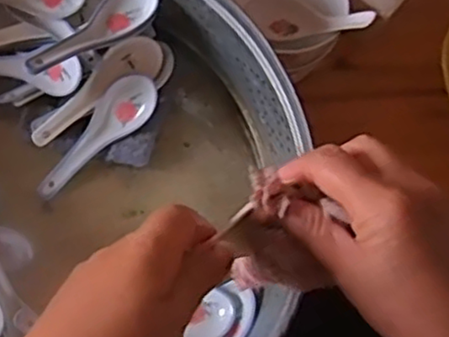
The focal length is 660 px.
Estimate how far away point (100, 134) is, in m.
0.518
